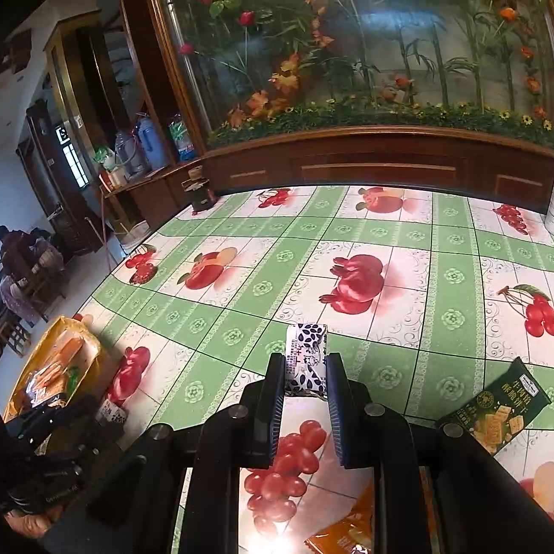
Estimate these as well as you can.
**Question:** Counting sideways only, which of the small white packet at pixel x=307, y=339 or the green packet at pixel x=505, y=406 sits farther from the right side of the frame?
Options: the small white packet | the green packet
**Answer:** the small white packet

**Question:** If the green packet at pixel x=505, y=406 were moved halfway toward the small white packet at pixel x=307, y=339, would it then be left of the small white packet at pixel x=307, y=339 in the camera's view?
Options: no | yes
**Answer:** no

